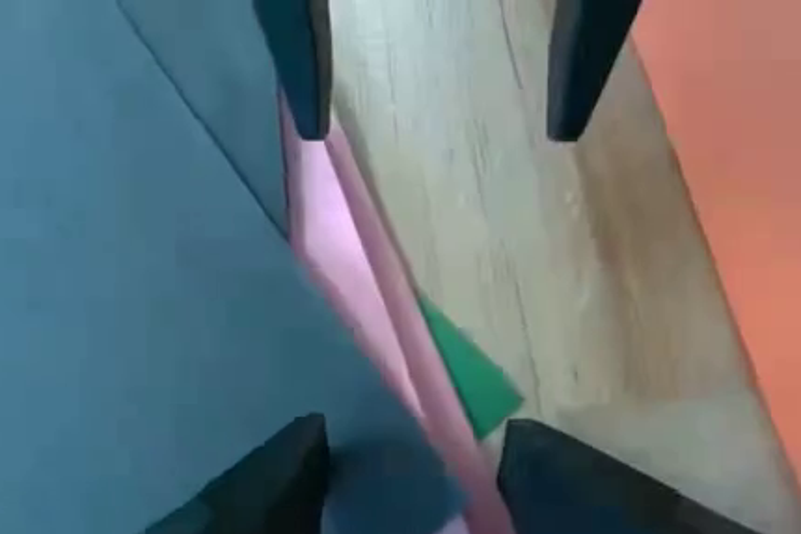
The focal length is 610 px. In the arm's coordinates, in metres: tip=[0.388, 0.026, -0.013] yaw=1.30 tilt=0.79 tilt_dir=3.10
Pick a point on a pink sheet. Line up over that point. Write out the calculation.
Pink sheet: at (364, 300)
Spot straight below the gripper: (414, 446)
Offset right in the image ~ -0.007 m
Offset up in the image ~ 0.027 m
Image right, in the arm's axes = (cos(yaw), sin(yaw)) = (cos(1.30), sin(1.30)) = (0.267, 0.964)
Image up, in the arm's axes = (-sin(yaw), cos(yaw)) = (-0.964, 0.267)
Move = offset right * image right + offset up * image up = -0.007 * (0.267, 0.964) + 0.027 * (-0.964, 0.267) = (-0.028, 0.000) m
Target = tip + move = (0.388, 0.026) + (-0.028, 0.000) = (0.360, 0.026) m
Distance to move = sqrt((-0.028)**2 + 0.000**2) = 0.028 m
Lined up before moving (within 0.02 m)? 0.028 >= 0.02, so no
